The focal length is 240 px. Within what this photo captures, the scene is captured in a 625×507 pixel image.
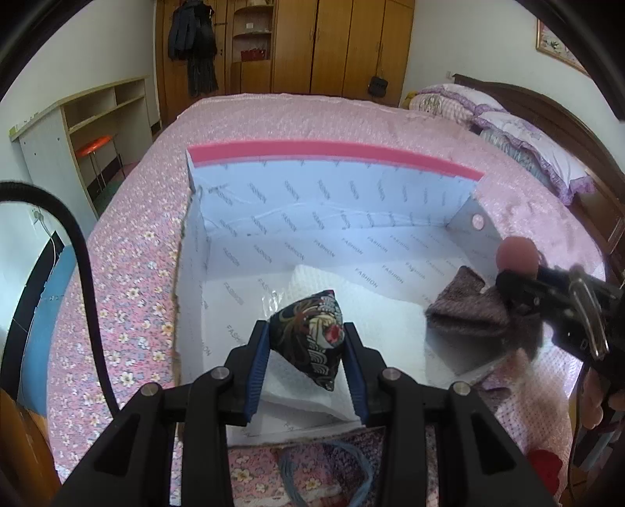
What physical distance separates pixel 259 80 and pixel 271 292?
2854 mm

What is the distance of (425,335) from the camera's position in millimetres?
164

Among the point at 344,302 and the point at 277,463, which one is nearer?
the point at 277,463

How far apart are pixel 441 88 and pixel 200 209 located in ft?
6.07

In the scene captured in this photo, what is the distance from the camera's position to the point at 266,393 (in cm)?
12.9

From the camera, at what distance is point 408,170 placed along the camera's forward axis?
0.599ft

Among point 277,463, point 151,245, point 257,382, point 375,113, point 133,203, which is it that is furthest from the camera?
point 375,113

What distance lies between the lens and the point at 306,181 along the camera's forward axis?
18.3 cm

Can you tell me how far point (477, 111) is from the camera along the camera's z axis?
34.27 inches

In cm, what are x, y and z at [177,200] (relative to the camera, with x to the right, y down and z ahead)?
(-15.3, -8.3, 25.8)

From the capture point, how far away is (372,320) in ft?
0.54

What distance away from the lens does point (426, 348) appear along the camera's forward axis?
158 millimetres

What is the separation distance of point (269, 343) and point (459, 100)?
169.8 centimetres

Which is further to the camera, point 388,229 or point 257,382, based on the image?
point 388,229

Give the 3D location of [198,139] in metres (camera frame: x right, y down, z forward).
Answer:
(-0.228, -0.282, 0.437)

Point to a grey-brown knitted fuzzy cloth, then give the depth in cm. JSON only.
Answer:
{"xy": [465, 308], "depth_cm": 15.0}

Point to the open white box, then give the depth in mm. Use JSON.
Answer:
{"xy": [297, 203], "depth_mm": 202}

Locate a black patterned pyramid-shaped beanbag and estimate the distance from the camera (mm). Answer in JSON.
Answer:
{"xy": [313, 335], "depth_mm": 99}

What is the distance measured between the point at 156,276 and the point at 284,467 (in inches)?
6.75

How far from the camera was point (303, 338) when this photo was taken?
0.10 m
